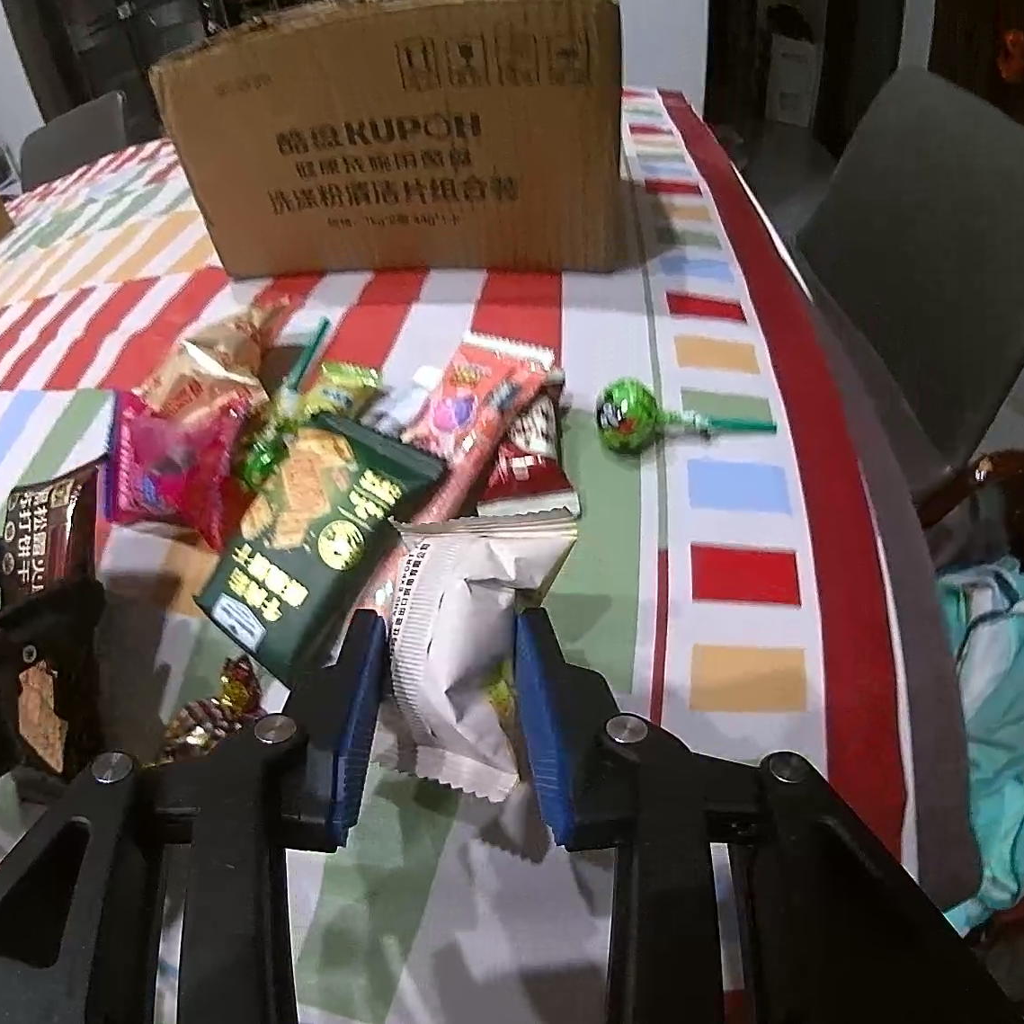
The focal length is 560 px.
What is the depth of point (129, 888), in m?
0.044
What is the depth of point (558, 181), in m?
0.228
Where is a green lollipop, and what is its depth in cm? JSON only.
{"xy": [632, 418], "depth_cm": 18.7}
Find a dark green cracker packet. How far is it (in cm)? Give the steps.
Location: (313, 536)
Edge pixels: (238, 643), (381, 435)
Span in pixels = √((381 − 238)² + (643 − 435)²) = 252 px
Physical span ≈ 8.1 cm
Depth = focal length × physical span ÷ span in pixels = 560 × 8.1 ÷ 252 = 18.0 cm
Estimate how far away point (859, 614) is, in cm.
14.9
